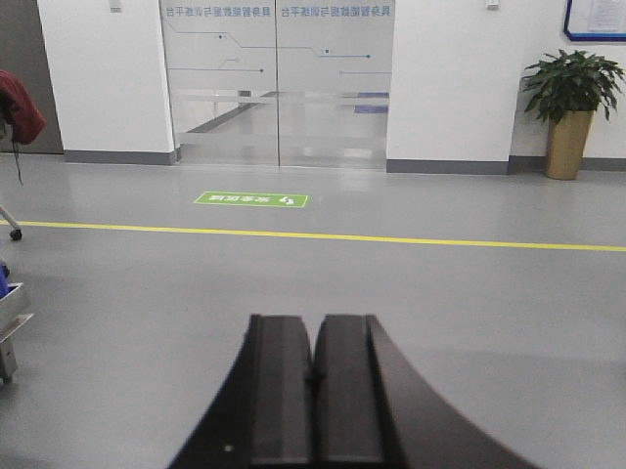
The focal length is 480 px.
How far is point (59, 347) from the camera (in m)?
1.69
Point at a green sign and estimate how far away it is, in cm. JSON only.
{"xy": [252, 198], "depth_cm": 326.9}
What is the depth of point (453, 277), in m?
2.18
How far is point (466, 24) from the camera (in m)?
3.54
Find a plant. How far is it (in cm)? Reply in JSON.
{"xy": [569, 82], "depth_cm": 341.4}
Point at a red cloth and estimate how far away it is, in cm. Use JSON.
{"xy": [21, 106], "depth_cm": 218.6}
